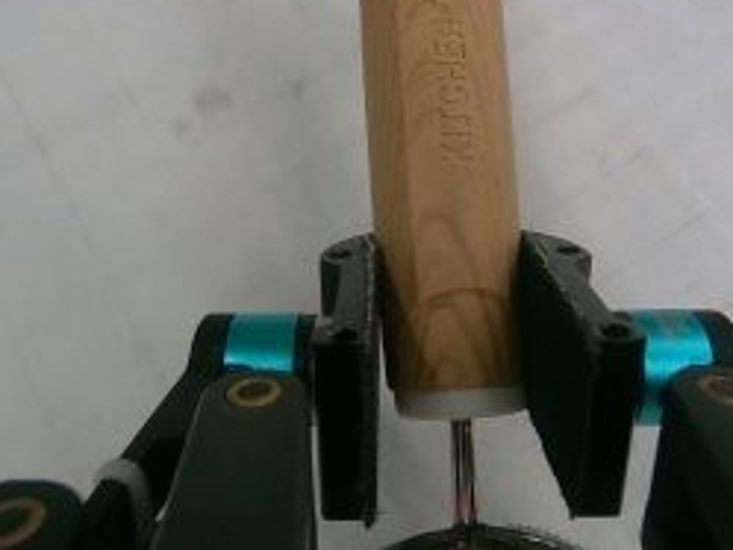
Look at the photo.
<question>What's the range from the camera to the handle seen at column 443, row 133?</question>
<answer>9.8 cm</answer>
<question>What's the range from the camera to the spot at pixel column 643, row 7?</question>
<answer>15.9 cm</answer>
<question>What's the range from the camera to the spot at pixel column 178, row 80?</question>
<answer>15.7 cm</answer>
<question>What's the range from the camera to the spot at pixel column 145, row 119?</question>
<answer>15.5 cm</answer>
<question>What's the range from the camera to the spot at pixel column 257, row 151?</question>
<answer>15.1 cm</answer>
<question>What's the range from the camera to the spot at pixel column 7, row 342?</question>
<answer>14.0 cm</answer>
